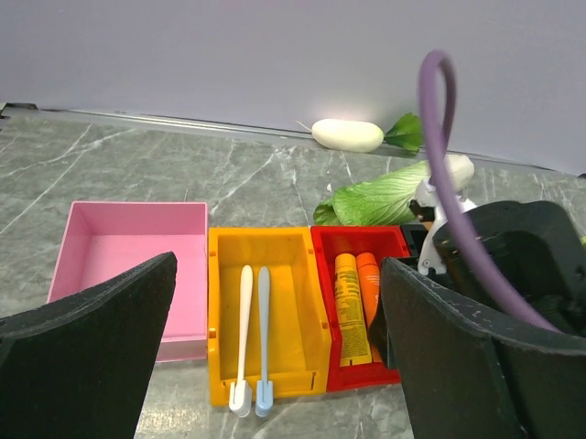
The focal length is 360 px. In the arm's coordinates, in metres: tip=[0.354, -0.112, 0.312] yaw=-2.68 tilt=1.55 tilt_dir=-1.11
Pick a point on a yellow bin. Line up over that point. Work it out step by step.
Yellow bin: at (299, 340)
Where the gripper would land: (231, 395)
Offset right in the picture ≈ 0.077 m
Offset up in the picture ≈ 0.076 m
Picture right, in the arm's axes = (cos(yaw), sin(yaw)) = (cos(-2.68), sin(-2.68)) = (-0.895, -0.445)
Picture up, in the arm's axes = (-sin(yaw), cos(yaw)) = (0.445, -0.895)
Move = offset right · picture right + offset up · picture up = 0.077 · (-0.895, -0.445) + 0.076 · (0.445, -0.895) = (-0.035, -0.102) m
Target = tip + move = (0.354, -0.112) + (-0.035, -0.102) = (0.319, -0.214) m
Distance to move = √((-0.035)² + (-0.102)²) = 0.108 m
Already lined up (within 0.02 m)? 0.108 ≥ 0.02, so no
